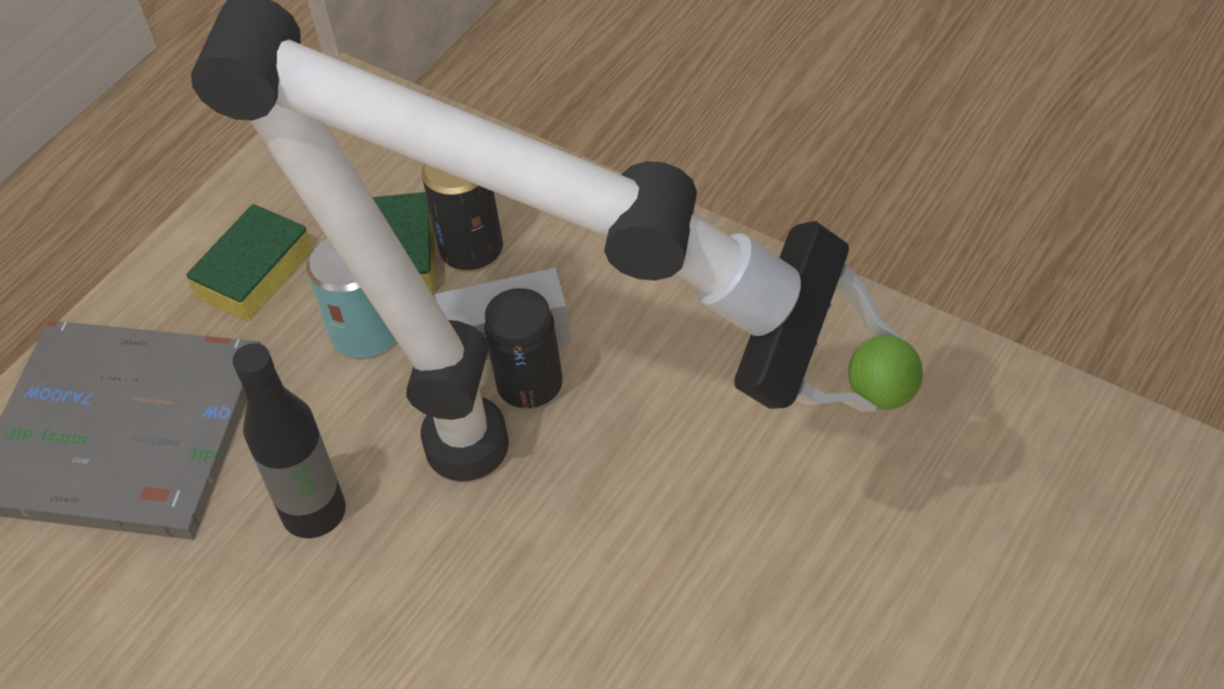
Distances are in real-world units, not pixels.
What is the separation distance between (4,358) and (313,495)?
57.76 inches

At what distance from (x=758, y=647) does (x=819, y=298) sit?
31.2cm

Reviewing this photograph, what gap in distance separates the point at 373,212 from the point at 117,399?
0.436 m

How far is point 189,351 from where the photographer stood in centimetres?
154.8

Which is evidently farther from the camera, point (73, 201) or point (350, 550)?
point (73, 201)

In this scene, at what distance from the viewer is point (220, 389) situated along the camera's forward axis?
1.518 m

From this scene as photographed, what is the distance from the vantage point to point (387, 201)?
1629 millimetres

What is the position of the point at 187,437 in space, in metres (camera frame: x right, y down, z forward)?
(-0.397, 0.087, 1.486)

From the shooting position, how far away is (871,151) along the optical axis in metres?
2.798

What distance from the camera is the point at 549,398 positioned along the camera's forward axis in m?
1.497

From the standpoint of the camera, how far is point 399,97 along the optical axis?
111.9 centimetres

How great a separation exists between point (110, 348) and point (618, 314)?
500 millimetres

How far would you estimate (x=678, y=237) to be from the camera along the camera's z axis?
113.9cm

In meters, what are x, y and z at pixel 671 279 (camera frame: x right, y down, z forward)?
(0.059, -0.065, 1.591)

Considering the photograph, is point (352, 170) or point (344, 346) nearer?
point (352, 170)

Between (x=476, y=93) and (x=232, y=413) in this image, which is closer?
(x=232, y=413)

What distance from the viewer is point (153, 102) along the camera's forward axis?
9.843 ft

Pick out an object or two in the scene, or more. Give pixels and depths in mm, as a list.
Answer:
- bottle (288, 448): 1324 mm
- box (119, 428): 1497 mm
